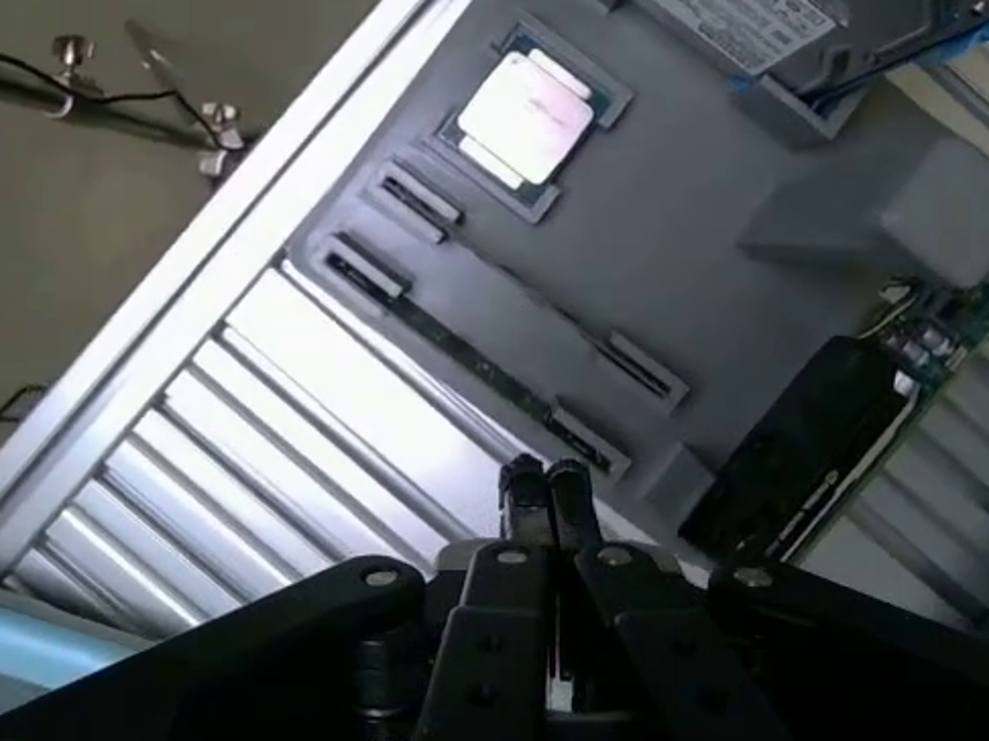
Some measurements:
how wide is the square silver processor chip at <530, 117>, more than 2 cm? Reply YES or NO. YES
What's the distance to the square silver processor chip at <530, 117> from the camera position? 0.309 m
